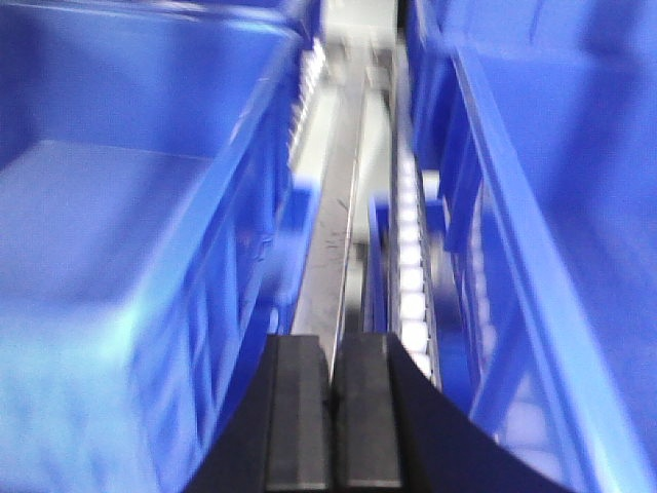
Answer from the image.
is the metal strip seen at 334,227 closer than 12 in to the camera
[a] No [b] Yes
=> a
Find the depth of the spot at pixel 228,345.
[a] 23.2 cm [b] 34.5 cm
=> b
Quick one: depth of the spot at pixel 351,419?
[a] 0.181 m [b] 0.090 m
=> b
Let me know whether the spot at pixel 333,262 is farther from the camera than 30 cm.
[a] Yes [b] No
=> a
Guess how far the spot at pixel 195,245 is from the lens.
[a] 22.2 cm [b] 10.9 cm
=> a
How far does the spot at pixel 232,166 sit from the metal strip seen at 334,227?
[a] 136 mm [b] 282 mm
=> b
